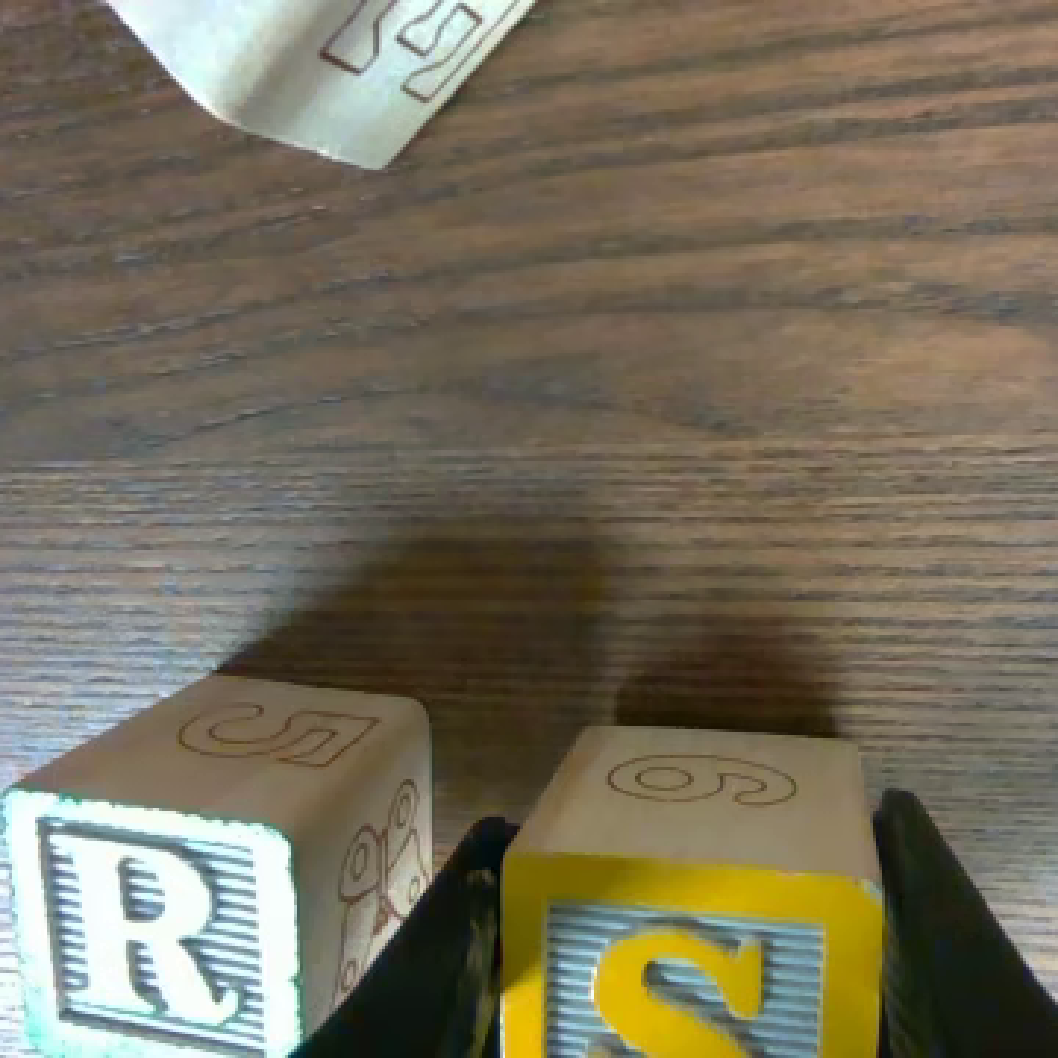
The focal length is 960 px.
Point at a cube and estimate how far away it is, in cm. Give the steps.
Position in the image: (692, 897)
Edges: (504, 891), (880, 891)
Size in the image = 880 - 504 = 376 px
Real size ~ 3.0 cm
Depth = focal length * real size / size in the image = 960 * 3.0 / 376 = 7.7 cm
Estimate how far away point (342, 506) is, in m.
0.112
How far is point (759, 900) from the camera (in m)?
0.075
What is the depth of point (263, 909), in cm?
8.7
